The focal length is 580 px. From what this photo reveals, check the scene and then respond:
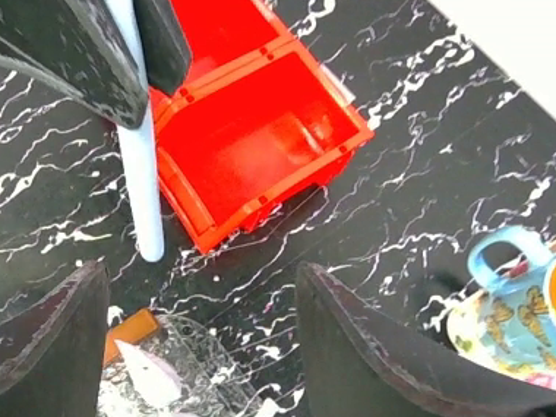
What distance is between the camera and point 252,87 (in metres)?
0.545

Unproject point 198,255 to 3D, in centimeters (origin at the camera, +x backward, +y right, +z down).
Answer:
(-53.1, -7.5, 4.4)

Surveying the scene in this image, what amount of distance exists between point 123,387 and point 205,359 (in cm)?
9.9

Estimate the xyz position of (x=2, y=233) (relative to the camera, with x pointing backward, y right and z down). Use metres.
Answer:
(-0.504, -0.254, 0.023)

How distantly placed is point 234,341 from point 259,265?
74 millimetres

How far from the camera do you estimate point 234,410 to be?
0.486m

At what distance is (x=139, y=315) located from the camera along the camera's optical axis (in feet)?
1.374

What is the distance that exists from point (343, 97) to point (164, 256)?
0.718ft

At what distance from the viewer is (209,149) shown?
0.571m

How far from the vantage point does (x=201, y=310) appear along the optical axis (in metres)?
0.512

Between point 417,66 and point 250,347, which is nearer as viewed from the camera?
point 250,347

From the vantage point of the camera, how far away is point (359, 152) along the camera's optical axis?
0.604 m

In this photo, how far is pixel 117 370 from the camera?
1.355ft

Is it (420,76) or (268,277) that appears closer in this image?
(268,277)

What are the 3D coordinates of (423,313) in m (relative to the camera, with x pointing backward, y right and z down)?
(-0.551, 0.134, 0.098)

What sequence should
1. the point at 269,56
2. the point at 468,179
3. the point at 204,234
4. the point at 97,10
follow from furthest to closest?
the point at 468,179
the point at 269,56
the point at 204,234
the point at 97,10

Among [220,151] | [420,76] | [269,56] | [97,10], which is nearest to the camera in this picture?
[97,10]

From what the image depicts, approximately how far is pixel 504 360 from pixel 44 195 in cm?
44.2

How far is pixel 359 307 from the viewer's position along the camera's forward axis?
11.2 cm

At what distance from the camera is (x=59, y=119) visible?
0.557 metres

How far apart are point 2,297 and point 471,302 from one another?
428mm

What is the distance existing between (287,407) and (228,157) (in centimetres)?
24.2

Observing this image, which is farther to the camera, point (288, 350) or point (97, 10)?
point (288, 350)
